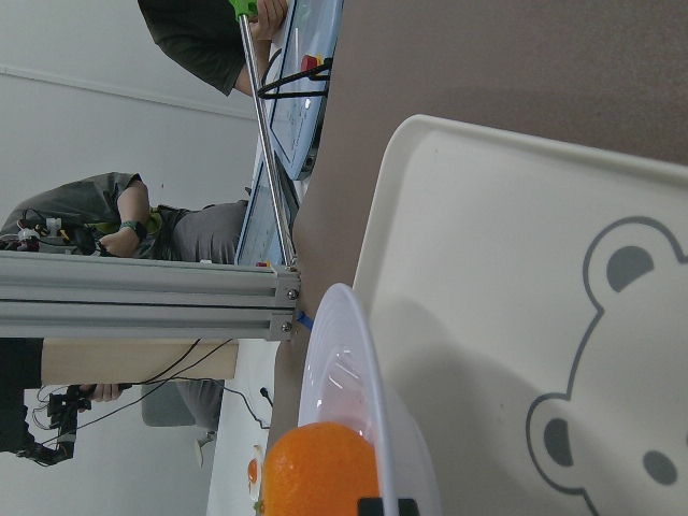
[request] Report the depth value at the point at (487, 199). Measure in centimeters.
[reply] 23.2 centimeters.
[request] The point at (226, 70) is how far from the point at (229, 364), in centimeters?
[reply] 73.6 centimeters.
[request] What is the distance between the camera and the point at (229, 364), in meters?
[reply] 1.133 meters.
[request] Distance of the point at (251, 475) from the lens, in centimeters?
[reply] 93.1 centimeters.
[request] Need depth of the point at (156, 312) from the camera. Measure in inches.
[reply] 16.5 inches.
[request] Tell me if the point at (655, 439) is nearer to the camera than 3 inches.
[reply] Nope.
